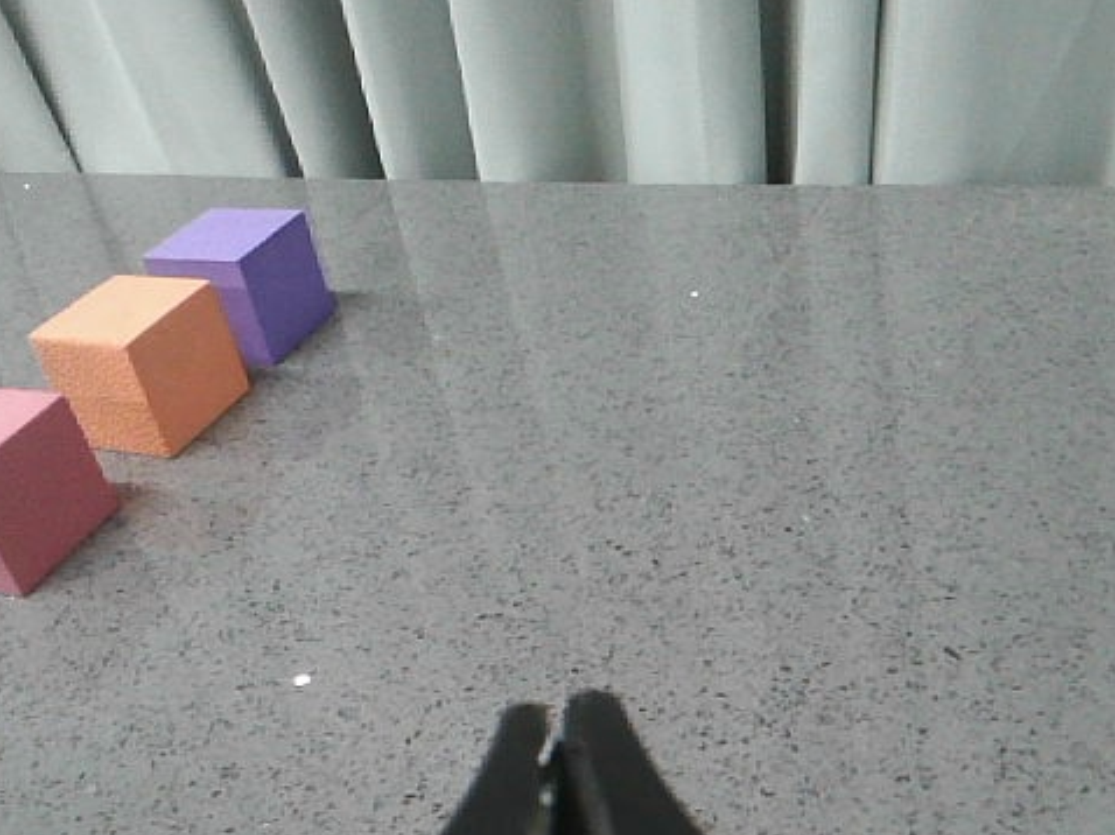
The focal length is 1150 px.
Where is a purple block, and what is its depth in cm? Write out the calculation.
Pixel: (255, 253)
Opposite edges: (200, 216), (314, 330)
Size in the image = sqrt((314 - 200)^2 + (330 - 216)^2) = 161 px
Real size ≈ 8.1 cm
Distance = focal length * real size / size in the image = 1150 * 8.1 / 161 = 57.9 cm
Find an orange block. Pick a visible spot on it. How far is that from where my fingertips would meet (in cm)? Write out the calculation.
Where the fingertips would meet: at (586, 787), depth ≈ 11.7 cm
Orange block: at (141, 358), depth ≈ 50.2 cm
Ahead = object depth - fingertip depth = 50.2 - 11.7 = 38.5 cm
Right of the fingertips ≈ -18.4 cm
Down from the fingertips ≈ -8.2 cm
Total distance = sqrt(ahead^2 + right^2 + down^2) = sqrt(38.5^2 + (-18.4)^2 + (-8.2)^2) = 43.5 cm
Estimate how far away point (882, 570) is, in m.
0.391
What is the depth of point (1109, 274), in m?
0.528
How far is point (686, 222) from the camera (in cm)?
64.7
